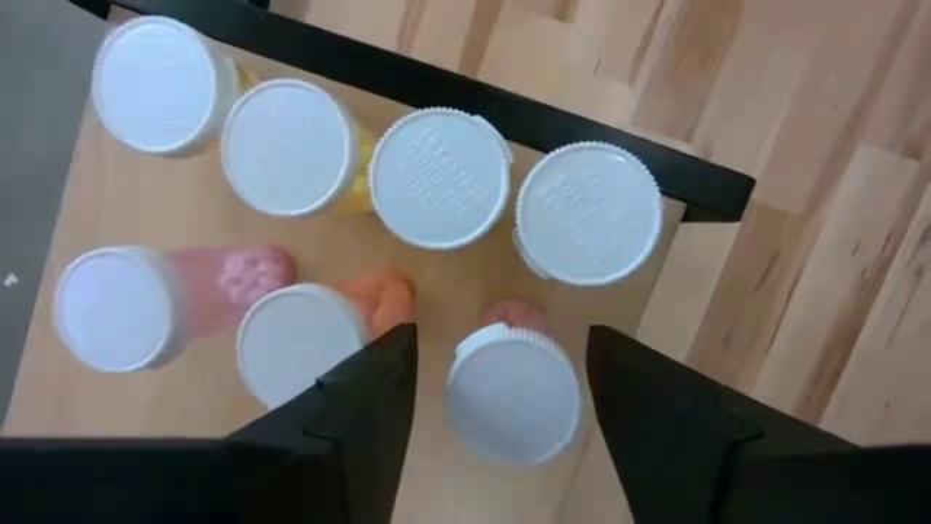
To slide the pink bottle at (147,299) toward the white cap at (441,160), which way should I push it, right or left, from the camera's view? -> right
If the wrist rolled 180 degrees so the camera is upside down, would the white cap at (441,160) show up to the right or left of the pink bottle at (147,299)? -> left
